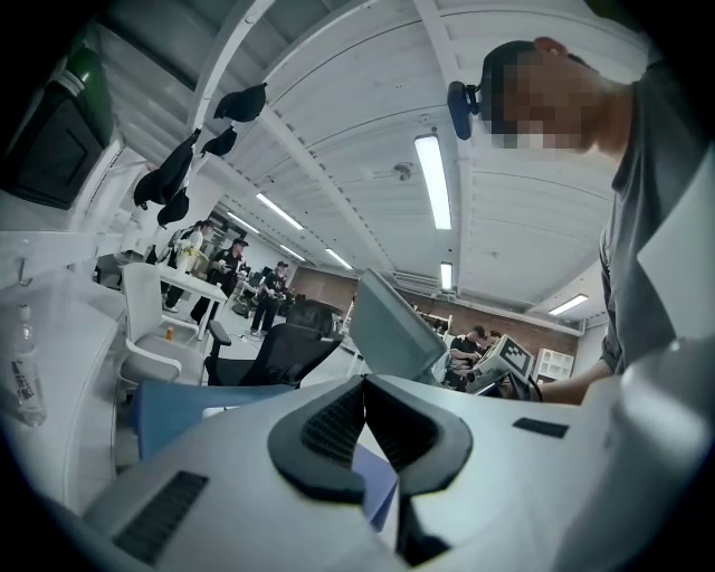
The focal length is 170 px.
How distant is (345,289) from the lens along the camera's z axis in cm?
471.1

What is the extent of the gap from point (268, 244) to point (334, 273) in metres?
2.178

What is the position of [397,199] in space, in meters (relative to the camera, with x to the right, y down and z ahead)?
(0.558, -1.310, 2.306)

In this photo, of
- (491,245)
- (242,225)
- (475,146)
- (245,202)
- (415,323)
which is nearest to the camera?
(415,323)

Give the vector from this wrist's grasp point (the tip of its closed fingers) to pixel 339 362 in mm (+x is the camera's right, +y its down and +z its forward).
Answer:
(-453, 1590, 3394)

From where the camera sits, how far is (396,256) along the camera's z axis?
405.4cm

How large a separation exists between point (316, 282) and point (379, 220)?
275.9 centimetres

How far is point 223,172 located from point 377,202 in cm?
321.3

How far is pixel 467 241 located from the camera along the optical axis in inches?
86.26

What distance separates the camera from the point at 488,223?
1.915 meters

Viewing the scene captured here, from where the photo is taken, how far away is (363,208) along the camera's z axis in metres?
2.821

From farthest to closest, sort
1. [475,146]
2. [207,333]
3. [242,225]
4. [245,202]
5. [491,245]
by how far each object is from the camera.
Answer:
1. [242,225]
2. [245,202]
3. [491,245]
4. [207,333]
5. [475,146]

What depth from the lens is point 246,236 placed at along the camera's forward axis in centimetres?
443.9

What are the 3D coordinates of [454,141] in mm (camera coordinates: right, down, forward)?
(892, -1383, 1169)

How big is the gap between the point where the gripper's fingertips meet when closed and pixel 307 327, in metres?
0.641

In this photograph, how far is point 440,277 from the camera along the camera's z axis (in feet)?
13.399

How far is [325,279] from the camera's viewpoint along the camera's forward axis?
16.145 ft

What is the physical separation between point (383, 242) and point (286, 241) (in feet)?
9.594

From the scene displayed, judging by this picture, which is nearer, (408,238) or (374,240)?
(408,238)

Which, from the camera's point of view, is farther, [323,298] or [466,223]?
[323,298]

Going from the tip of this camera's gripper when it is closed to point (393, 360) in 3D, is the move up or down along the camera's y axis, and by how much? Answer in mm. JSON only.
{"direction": "down", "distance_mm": 47}

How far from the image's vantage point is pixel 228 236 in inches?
170.32

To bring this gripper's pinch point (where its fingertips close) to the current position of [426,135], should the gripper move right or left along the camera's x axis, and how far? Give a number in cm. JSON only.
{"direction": "right", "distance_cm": 51.9}

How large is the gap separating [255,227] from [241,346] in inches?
143.95

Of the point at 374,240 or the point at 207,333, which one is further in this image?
the point at 374,240

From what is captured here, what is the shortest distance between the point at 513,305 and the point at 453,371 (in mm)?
2990

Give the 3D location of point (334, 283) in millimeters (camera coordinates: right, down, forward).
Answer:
(-719, -128, 4848)
